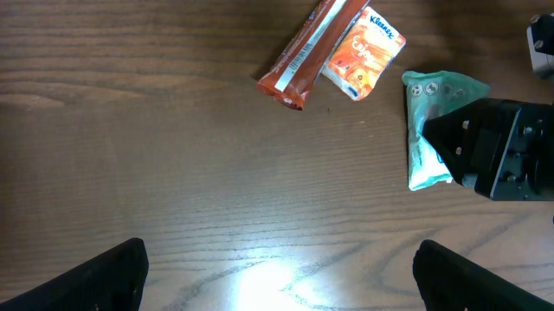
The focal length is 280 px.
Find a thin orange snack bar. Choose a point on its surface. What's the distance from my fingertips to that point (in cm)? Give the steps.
Where the fingertips would meet: at (276, 255), depth: about 9.5 cm
Thin orange snack bar: at (372, 44), depth: about 26.3 cm
Ahead = object depth - fingertip depth = 26.3 - 9.5 = 16.8 cm
Right of the fingertips: about 8.9 cm
Down from the fingertips: about -13.9 cm
Straight-line distance = sqrt(ahead^2 + right^2 + down^2) = sqrt(16.8^2 + 8.9^2 + (-13.9)^2) = 23.6 cm
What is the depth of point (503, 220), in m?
0.32
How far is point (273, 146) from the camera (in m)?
0.29
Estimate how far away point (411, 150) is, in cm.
29.3
